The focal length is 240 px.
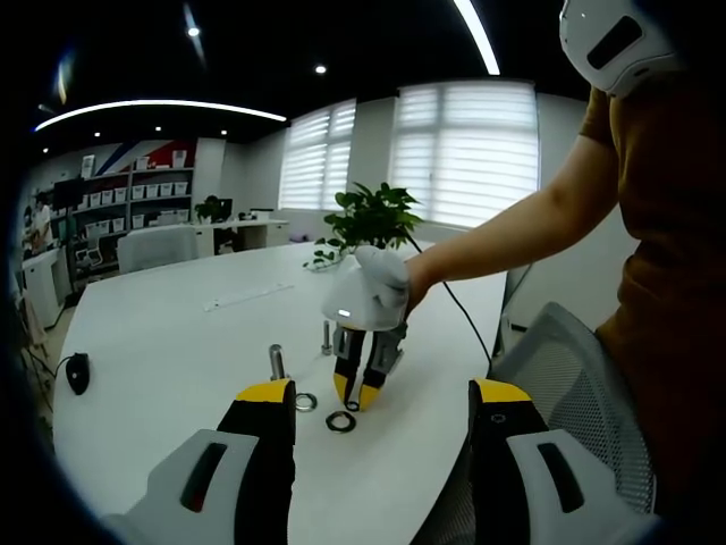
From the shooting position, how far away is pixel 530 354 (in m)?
0.300

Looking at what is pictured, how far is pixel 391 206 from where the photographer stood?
3.299 feet

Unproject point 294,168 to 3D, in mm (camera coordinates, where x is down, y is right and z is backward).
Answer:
(-1902, -1354, -3684)

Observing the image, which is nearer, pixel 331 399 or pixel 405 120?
pixel 331 399

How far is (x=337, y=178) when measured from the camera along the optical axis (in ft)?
10.549

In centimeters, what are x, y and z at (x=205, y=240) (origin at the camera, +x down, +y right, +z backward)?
(-36.4, -157.0, -184.5)

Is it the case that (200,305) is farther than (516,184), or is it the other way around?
(516,184)

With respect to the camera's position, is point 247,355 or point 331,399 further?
point 247,355

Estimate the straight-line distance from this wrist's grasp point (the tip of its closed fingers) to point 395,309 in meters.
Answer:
0.102

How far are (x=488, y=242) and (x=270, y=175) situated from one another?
4.683 metres

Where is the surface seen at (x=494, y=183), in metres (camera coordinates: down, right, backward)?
(-0.965, 1.226, -2.074)

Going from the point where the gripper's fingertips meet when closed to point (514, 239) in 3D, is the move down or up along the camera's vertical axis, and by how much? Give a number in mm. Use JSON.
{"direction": "up", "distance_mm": 106}

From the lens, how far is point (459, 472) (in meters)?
0.187

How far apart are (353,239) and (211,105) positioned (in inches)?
146.43

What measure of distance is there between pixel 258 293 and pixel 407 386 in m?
0.482

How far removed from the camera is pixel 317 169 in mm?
3392

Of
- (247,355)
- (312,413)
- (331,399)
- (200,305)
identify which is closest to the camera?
(312,413)

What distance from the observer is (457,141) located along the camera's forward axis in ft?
7.128

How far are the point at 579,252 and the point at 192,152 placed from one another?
5.666 m

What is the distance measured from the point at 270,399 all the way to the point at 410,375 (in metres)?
0.308

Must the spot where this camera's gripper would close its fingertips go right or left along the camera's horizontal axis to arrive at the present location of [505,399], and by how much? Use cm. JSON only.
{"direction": "right", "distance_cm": 5.3}

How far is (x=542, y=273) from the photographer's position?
1.863 m

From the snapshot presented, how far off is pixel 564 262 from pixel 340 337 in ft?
7.664

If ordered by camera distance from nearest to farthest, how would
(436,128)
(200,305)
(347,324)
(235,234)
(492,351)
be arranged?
(347,324) < (492,351) < (200,305) < (436,128) < (235,234)

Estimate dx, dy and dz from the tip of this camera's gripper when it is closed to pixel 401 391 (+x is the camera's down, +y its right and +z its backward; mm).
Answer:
(104, 37, -205)

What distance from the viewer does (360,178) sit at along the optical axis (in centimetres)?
291.2

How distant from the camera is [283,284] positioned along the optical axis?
71.0cm
